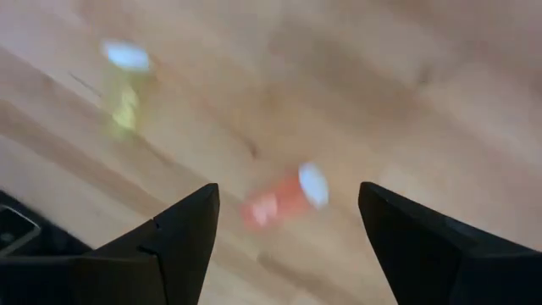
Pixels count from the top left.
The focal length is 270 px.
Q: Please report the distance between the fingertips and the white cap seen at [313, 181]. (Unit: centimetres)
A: Looks like 9.5 centimetres.
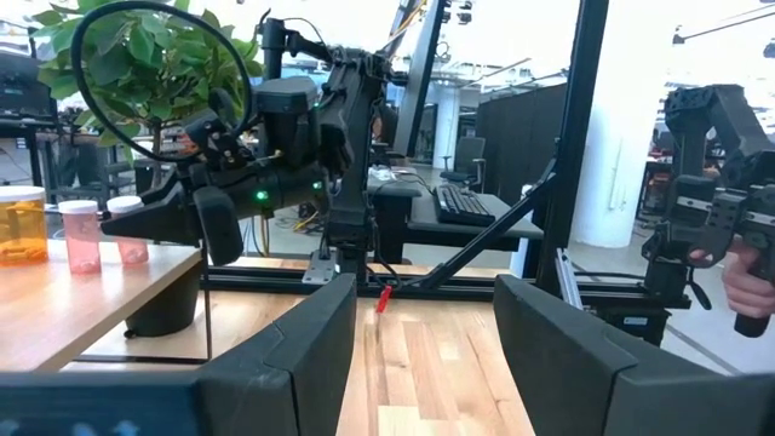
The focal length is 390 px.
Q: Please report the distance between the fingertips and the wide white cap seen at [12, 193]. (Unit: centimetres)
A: Looks like 41.7 centimetres.
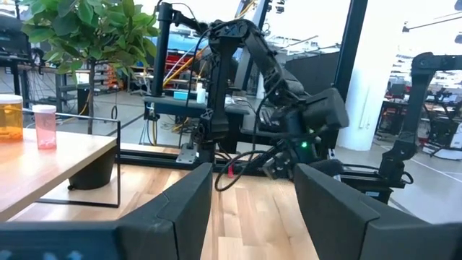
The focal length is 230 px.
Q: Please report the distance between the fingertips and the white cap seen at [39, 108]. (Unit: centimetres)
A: Looks like 36.6 centimetres.
